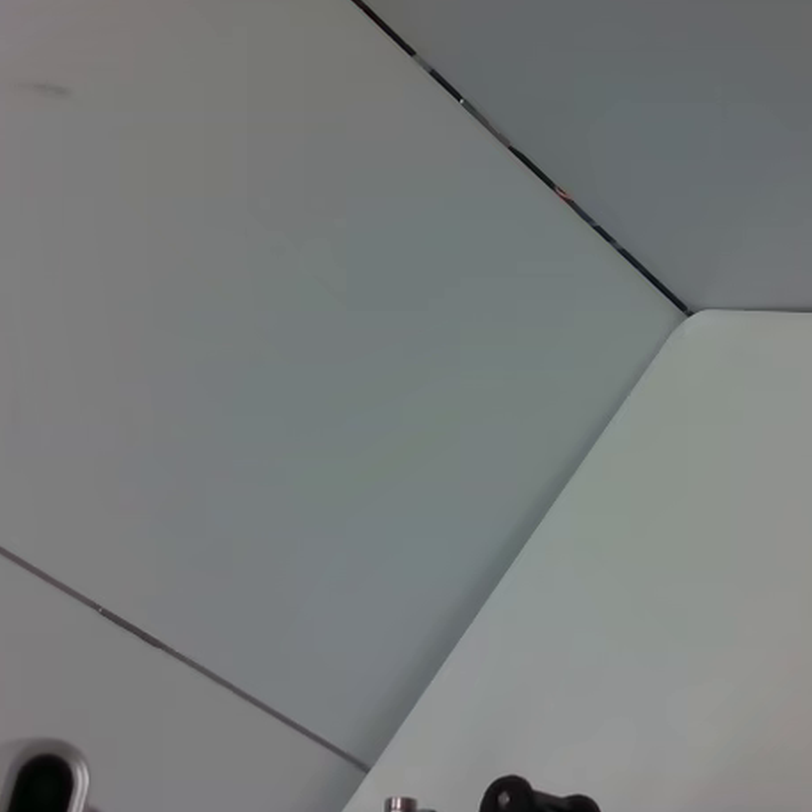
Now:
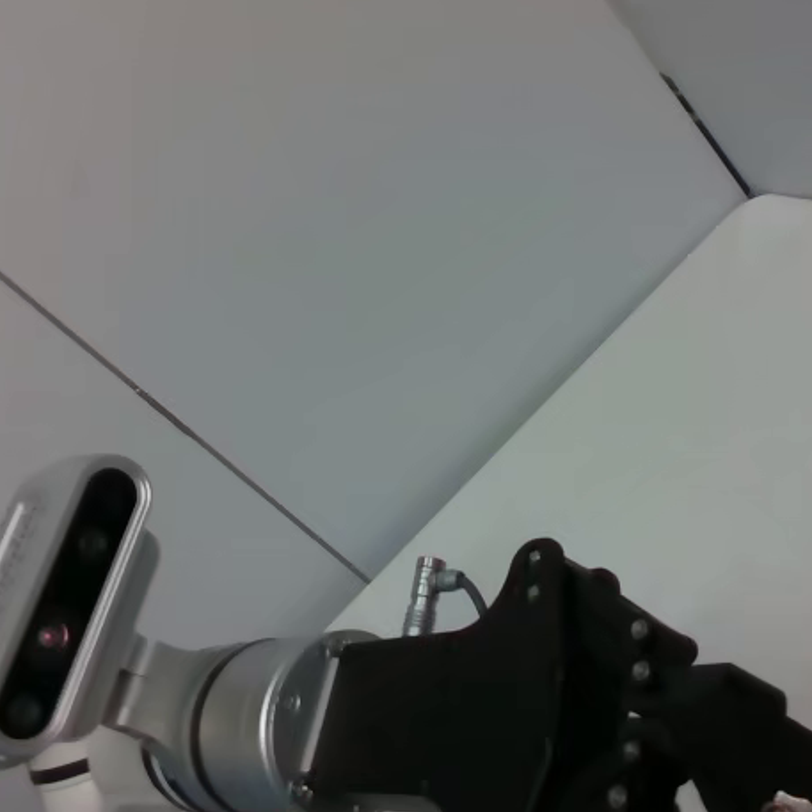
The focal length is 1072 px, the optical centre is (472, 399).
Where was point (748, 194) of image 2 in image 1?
[687, 312]
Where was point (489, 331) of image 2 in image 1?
[452, 488]
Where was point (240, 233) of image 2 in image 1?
[185, 433]
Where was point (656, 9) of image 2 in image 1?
[561, 156]
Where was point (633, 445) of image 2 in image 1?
[613, 584]
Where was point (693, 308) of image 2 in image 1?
[651, 433]
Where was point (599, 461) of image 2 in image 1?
[582, 606]
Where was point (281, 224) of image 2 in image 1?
[225, 418]
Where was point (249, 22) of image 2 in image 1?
[166, 229]
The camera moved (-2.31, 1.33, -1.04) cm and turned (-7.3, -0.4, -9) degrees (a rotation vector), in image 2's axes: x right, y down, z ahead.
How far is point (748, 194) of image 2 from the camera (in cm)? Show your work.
In image 1: (687, 312)
Lens distortion: small
With the camera's turn undone = (687, 312) rotated by (7.3, 0.4, 9) degrees = (720, 209)
Shift in x = 720 - 748 = -28 px
Pixels from centre = 720 - 472 = 248 px
Depth = (focal length * move right - pixels from centre * move ahead) / shift = (1072 * (-2.31) - 248 * (-1.04)) / (-28) = (-2476.32 - (-257.92)) / (-28) = -2218.4 / (-28) = 79.2 cm
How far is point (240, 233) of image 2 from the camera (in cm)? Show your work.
In image 1: (185, 433)
Lens distortion: small
With the camera's turn undone = (185, 433) rotated by (7.3, 0.4, 9) degrees = (200, 252)
Shift in x = 200 - 240 = -40 px
Pixels from centre = 200 - 472 = -272 px
Depth = (focal length * move right - pixels from centre * move ahead) / shift = (1072 * (-2.31) - (-272) * (-1.04)) / (-40) = (-2476.32 - 282.88) / (-40) = -2759.2 / (-40) = 69.0 cm
